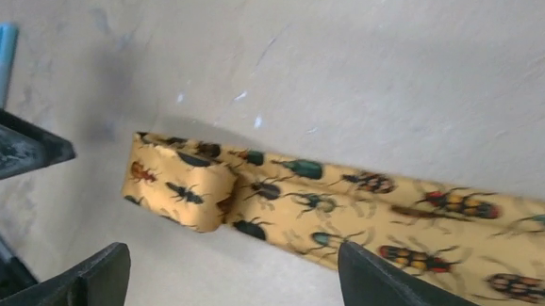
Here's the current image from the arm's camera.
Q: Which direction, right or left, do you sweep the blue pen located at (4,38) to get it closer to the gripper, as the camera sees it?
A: Right.
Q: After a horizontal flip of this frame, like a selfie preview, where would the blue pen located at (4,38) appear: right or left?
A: Right.
